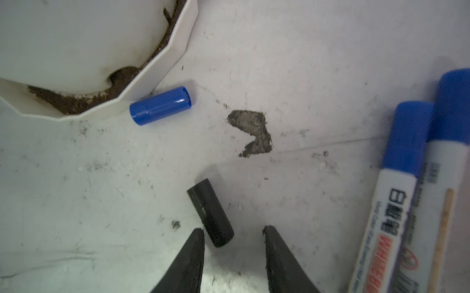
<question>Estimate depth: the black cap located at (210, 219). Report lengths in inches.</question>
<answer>3.7 inches</answer>
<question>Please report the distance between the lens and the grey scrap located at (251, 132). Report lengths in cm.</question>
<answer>10.1 centimeters</answer>
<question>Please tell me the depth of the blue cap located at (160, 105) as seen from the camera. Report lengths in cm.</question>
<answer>9.7 centimeters</answer>
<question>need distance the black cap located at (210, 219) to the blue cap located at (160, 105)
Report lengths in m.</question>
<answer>0.068 meters</answer>
